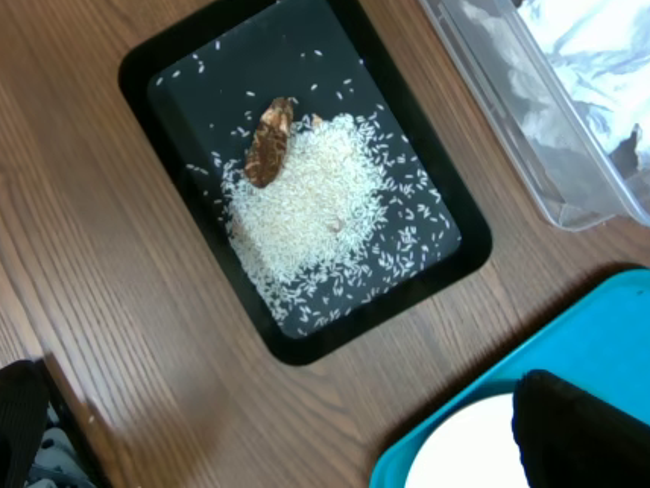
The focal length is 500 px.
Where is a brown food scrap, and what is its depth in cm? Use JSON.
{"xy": [269, 148], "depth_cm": 38.7}
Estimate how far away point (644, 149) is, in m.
0.38
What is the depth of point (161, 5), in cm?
40.7
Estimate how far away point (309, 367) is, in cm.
40.5
